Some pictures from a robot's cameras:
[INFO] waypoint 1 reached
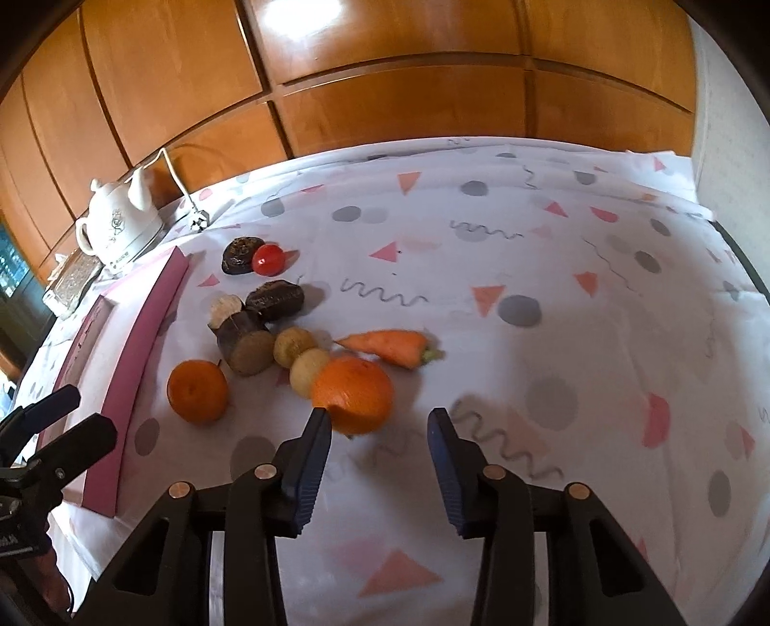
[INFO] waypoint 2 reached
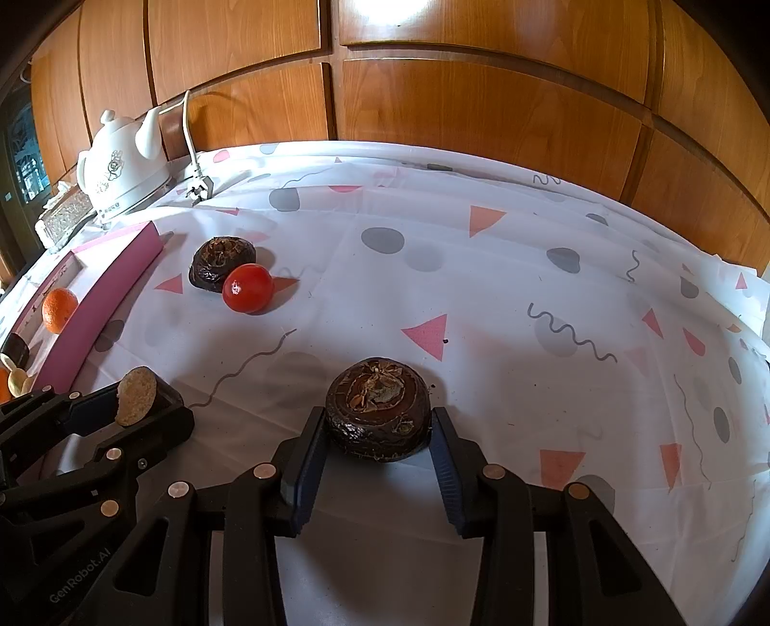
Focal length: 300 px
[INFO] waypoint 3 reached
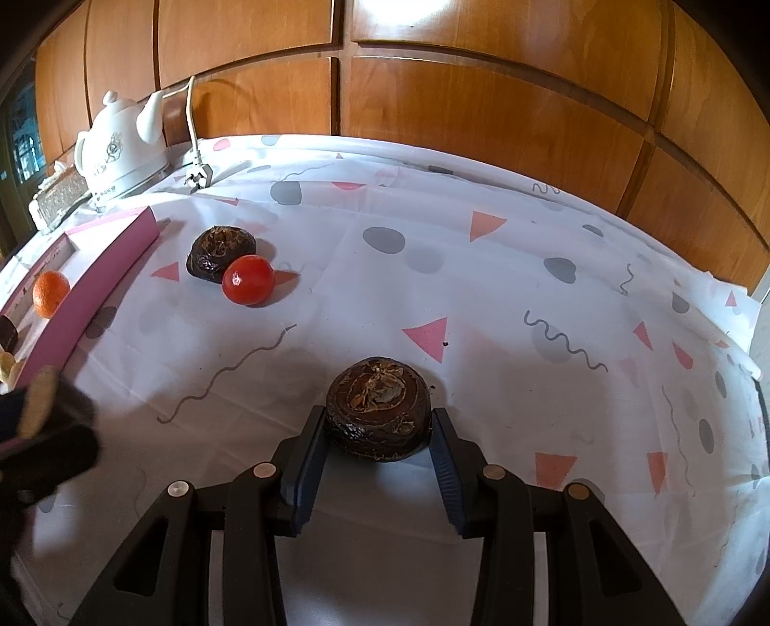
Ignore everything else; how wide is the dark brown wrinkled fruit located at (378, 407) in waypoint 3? 40 millimeters
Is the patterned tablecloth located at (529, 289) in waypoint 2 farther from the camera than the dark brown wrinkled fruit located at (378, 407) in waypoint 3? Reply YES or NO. YES
